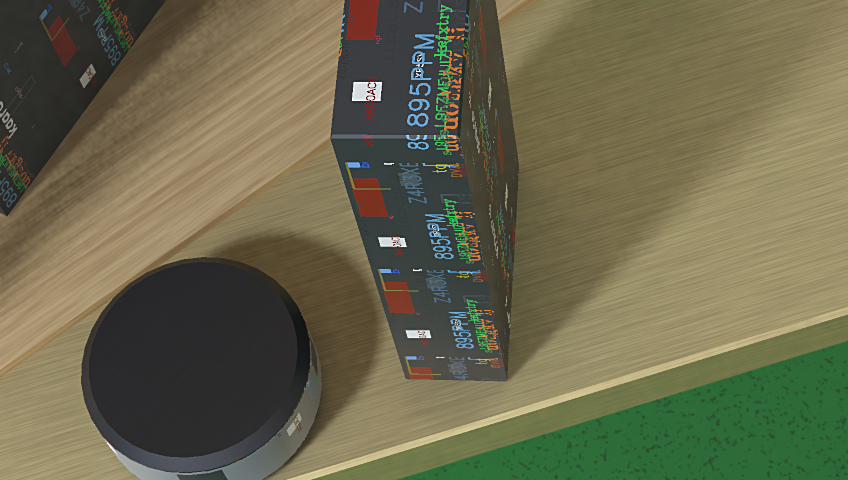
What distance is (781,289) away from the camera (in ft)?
2.42

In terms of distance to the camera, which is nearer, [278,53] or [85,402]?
[85,402]

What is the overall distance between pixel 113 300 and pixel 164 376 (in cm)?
3.9

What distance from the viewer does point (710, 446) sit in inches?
63.17

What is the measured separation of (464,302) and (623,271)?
0.325 ft

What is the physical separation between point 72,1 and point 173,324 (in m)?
0.14

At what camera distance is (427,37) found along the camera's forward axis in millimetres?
584

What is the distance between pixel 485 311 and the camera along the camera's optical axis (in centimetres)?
67.6

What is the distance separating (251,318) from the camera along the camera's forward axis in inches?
28.20

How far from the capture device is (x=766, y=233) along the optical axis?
74.7 cm

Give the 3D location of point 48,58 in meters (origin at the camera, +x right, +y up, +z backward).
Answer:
(-0.145, 0.070, -0.758)

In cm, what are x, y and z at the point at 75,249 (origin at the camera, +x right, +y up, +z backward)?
(-13.7, -0.4, -77.2)

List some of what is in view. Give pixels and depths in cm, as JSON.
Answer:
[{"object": "can", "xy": [202, 373], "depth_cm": 70.9}]

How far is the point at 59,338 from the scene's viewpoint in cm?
76.1

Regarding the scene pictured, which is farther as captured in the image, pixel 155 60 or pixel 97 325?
pixel 155 60

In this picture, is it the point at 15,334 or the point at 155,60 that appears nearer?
the point at 15,334

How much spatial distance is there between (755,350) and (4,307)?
0.949ft

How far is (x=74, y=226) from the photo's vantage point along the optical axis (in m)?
0.78
